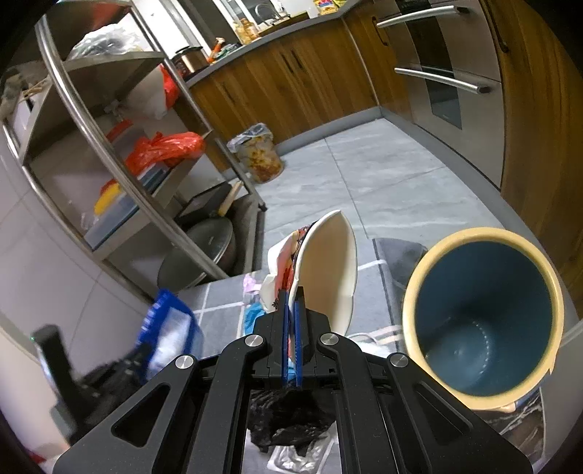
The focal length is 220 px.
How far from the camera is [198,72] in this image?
107.1 cm

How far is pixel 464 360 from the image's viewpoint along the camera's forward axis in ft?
1.01

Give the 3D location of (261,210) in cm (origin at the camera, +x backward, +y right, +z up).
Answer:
(-110.0, -15.3, 14.9)

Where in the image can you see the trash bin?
[485, 328]

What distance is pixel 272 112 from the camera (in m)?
1.26

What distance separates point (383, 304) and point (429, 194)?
1.946 ft

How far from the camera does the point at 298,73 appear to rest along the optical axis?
3.524ft

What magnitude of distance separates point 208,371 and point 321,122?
1506mm

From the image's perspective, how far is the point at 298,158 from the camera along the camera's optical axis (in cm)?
134.5

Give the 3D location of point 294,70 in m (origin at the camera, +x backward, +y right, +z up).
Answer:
(-1.062, 0.009, 1.017)

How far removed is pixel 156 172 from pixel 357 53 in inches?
51.40

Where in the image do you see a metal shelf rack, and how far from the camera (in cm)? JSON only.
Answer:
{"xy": [111, 160], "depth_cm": 31.2}

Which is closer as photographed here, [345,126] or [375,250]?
[375,250]

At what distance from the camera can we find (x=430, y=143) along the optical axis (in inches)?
31.57

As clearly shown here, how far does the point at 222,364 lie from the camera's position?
0.06 m

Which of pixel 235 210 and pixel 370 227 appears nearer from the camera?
pixel 370 227

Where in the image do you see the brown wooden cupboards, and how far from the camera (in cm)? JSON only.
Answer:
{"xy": [292, 88], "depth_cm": 114.3}

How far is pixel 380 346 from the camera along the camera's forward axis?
0.26m

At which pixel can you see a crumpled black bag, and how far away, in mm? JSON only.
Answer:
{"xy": [292, 419], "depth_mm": 178}

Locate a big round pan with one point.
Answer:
(207, 249)

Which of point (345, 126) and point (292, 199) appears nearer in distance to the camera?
point (292, 199)

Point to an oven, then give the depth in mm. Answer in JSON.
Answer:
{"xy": [445, 80], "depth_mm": 394}

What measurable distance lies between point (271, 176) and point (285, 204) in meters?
0.32
